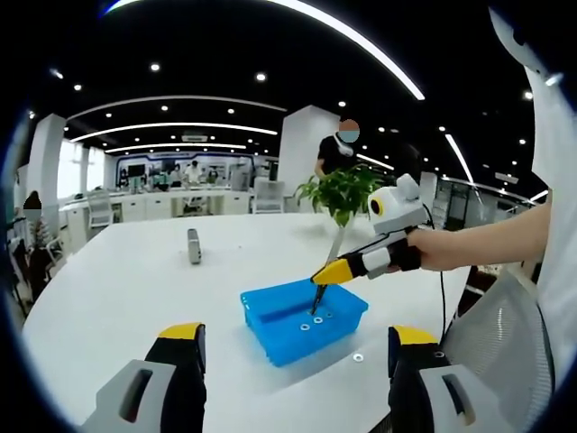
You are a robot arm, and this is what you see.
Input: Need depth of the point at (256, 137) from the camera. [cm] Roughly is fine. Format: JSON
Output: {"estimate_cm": 485}
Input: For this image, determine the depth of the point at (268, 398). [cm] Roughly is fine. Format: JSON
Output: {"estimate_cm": 15}
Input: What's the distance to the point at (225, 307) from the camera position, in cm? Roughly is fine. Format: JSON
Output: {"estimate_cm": 31}
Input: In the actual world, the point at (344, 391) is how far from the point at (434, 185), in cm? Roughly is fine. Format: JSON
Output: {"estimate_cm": 571}
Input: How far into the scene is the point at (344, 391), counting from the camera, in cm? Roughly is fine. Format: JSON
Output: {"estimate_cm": 17}
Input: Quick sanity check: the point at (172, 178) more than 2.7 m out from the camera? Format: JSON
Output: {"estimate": true}
